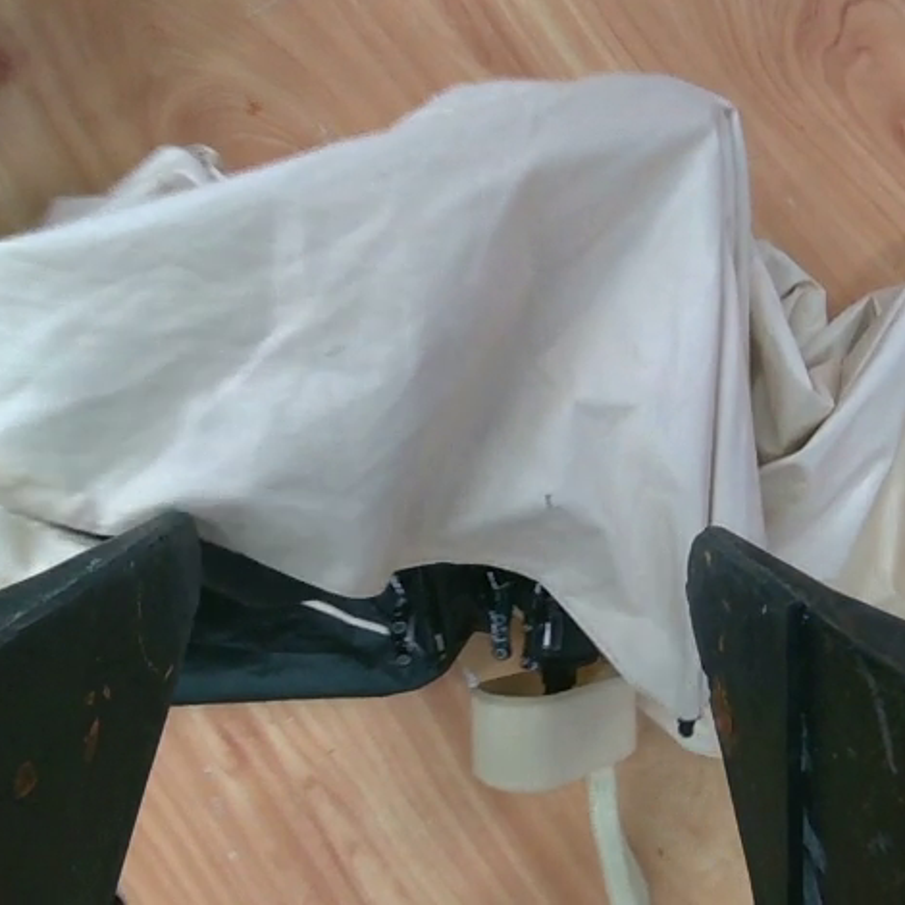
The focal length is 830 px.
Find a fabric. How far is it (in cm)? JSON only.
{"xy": [432, 345], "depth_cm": 14.9}
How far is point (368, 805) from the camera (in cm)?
26.6
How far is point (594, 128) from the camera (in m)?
0.16
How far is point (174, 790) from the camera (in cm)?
27.2
